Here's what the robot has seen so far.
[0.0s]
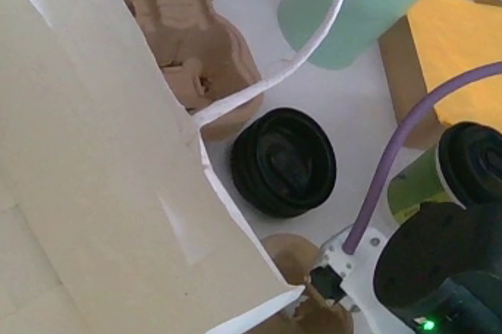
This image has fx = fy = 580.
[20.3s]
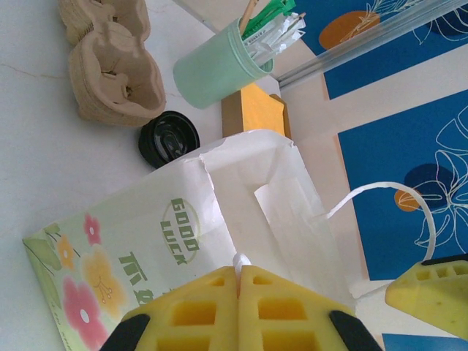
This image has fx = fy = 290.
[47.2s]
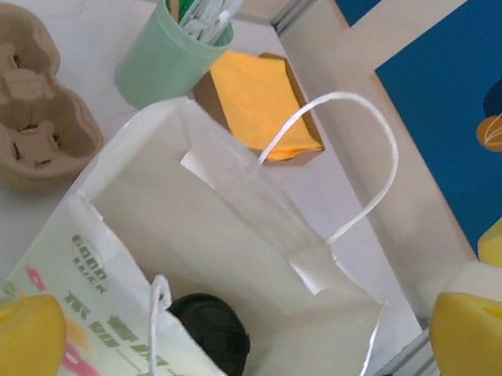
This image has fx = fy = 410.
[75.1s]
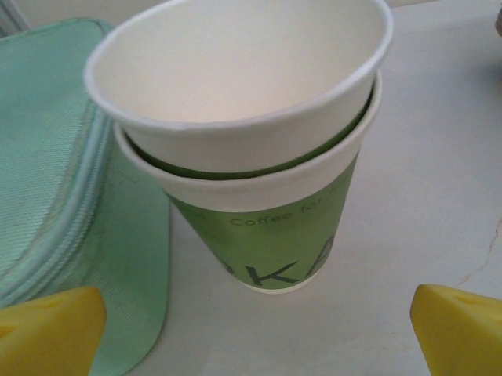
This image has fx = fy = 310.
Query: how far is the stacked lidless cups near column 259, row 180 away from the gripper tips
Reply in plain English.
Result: roughly 4.2 cm
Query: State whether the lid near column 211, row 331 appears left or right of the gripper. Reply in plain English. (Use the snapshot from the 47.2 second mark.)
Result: left
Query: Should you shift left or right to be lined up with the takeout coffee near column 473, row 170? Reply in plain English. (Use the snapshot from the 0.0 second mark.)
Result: right
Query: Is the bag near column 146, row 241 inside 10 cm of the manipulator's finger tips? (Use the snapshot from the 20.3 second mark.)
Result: yes
